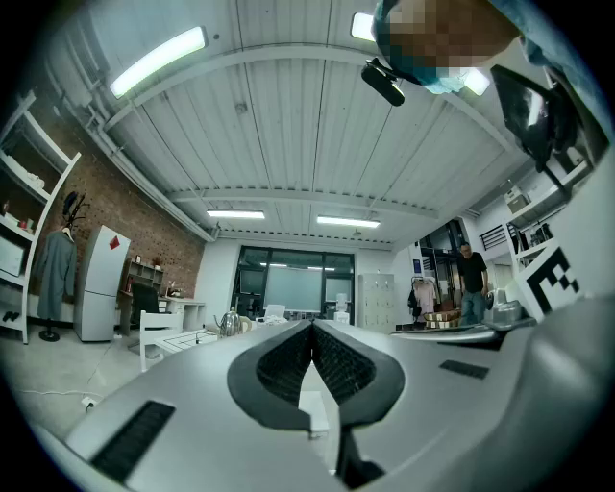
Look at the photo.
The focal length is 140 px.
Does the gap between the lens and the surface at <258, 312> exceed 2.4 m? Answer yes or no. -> Yes
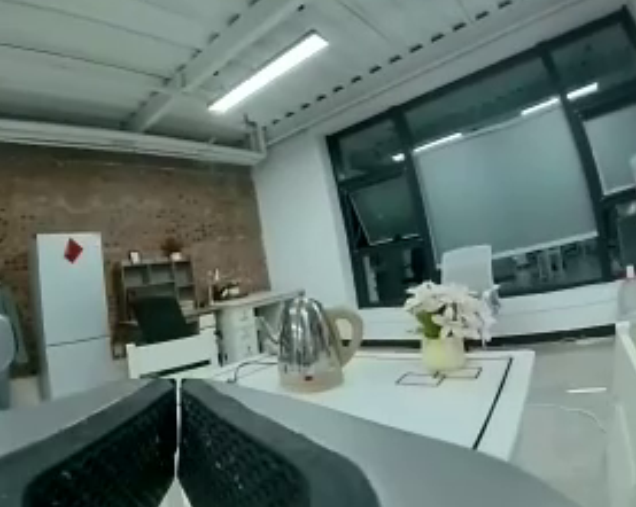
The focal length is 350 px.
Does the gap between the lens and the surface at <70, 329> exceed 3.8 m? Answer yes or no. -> No
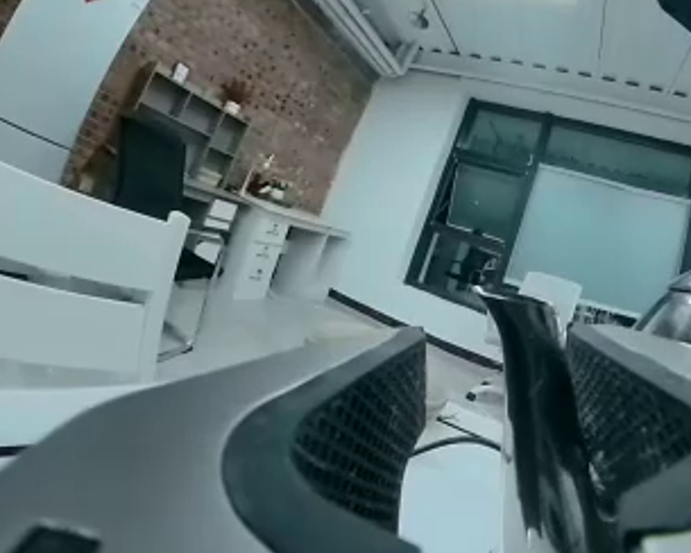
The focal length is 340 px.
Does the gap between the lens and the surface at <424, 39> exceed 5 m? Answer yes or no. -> No
